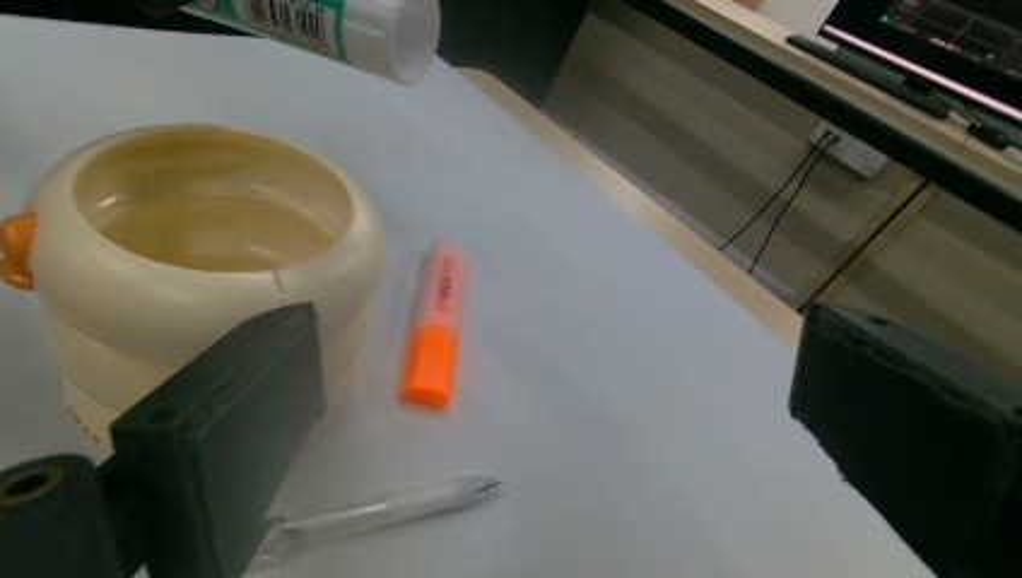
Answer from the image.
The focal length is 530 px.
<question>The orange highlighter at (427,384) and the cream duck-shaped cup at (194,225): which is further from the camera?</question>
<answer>the orange highlighter</answer>
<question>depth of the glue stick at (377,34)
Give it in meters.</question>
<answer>around 0.130m</answer>
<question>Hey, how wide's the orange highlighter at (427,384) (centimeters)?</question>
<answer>around 2.0cm</answer>
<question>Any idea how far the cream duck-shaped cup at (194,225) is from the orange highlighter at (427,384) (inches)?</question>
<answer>around 4.7in</answer>
